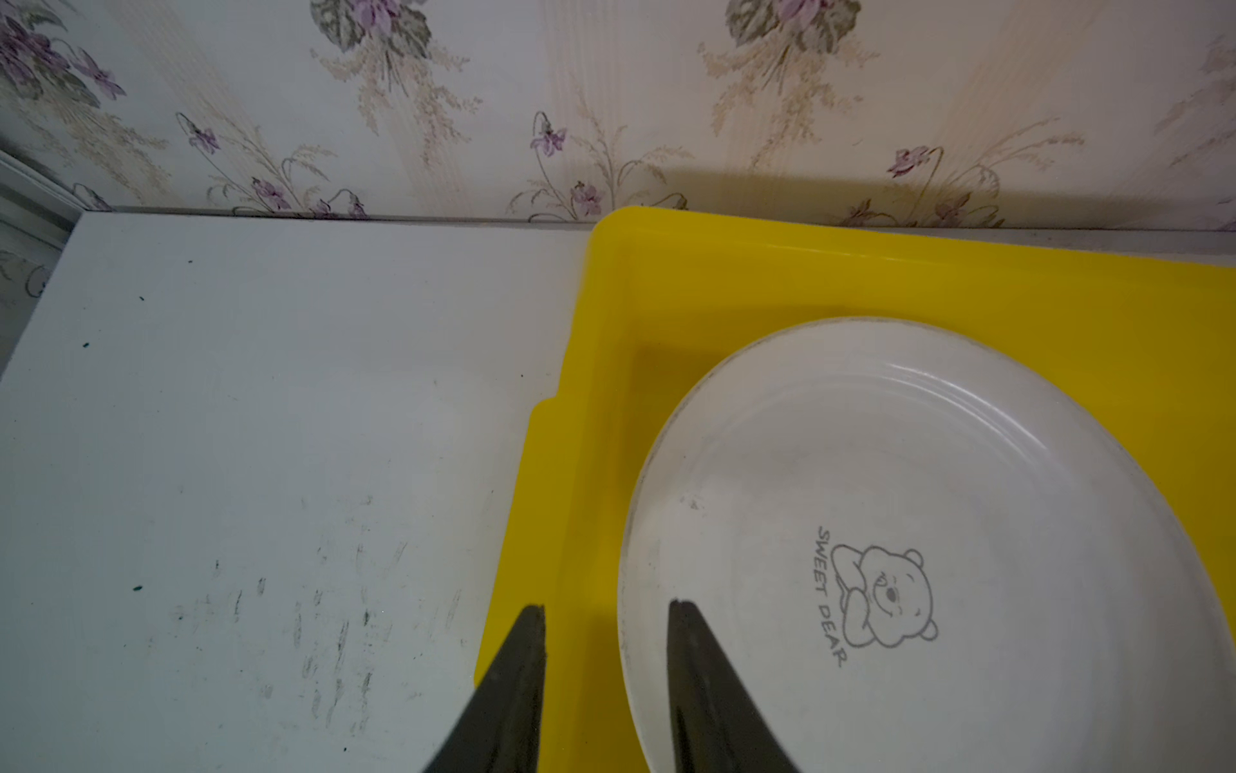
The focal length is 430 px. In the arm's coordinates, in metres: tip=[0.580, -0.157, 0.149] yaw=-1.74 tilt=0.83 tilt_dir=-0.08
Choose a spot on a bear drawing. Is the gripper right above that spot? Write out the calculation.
Bear drawing: at (895, 598)
Spot straight below the gripper: (621, 606)
Offset right in the picture ≈ 0.108 m
Offset up in the picture ≈ -0.001 m
Picture right, in the arm's axes = (cos(yaw), sin(yaw)) = (cos(-1.74), sin(-1.74)) = (-0.168, -0.986)
Picture up, in the arm's axes = (-sin(yaw), cos(yaw)) = (0.986, -0.168)
Move = offset right × picture right + offset up × picture up = 0.108 × (-0.168, -0.986) + (-0.001) × (0.986, -0.168) = (-0.019, -0.106) m
Target = tip + move = (0.580, -0.157) + (-0.019, -0.106) = (0.561, -0.263) m
Distance to move = √((-0.019)² + (-0.106)²) = 0.108 m
Lined up (within 0.02 m)? 0.108 ≥ 0.02, so no
